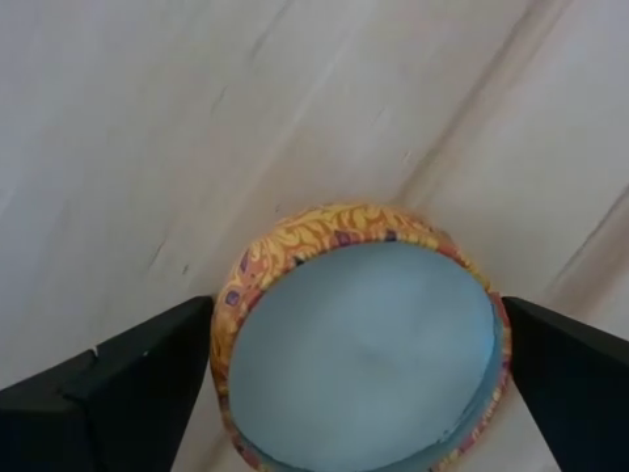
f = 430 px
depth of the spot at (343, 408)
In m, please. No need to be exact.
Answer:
About 0.11 meters.
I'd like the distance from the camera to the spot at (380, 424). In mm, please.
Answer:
About 108 millimeters.
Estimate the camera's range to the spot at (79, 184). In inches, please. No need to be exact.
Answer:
About 4 inches.
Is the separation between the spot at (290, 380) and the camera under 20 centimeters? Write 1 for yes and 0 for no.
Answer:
1
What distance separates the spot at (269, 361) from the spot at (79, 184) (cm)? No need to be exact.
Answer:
About 6 centimeters.
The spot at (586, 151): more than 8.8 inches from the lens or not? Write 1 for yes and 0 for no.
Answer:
0
